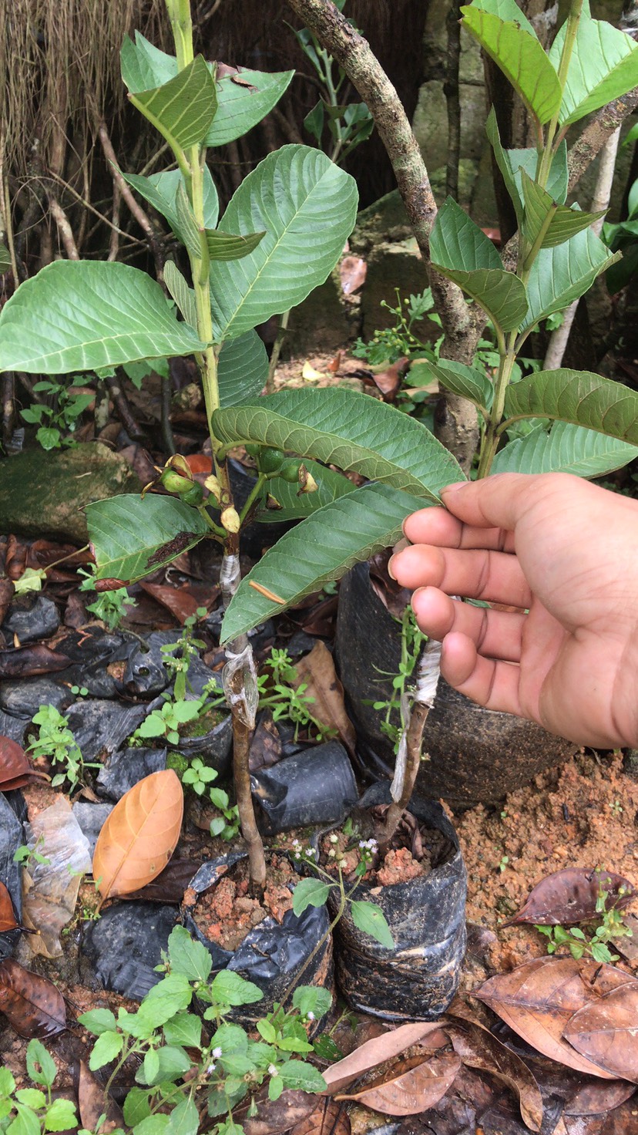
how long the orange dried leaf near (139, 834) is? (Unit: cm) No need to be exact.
11
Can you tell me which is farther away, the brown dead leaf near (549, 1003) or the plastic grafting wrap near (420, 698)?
brown dead leaf
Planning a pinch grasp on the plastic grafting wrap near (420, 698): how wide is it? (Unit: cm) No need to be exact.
2
